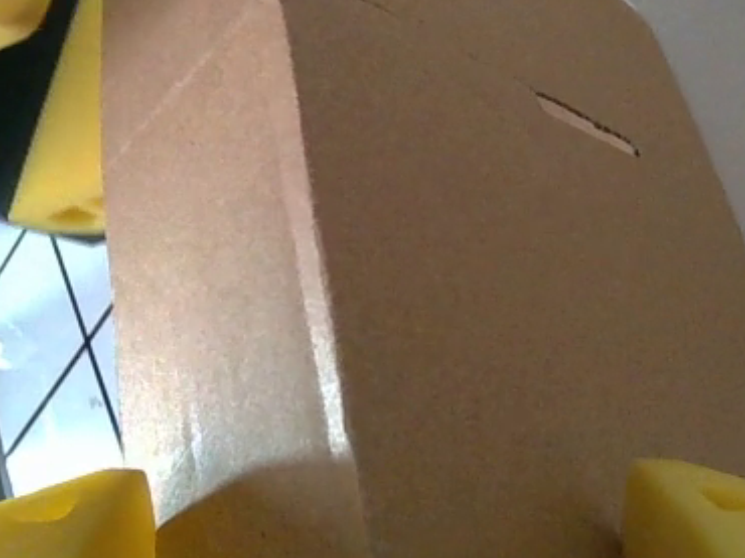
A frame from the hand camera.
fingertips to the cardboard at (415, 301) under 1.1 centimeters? Nope
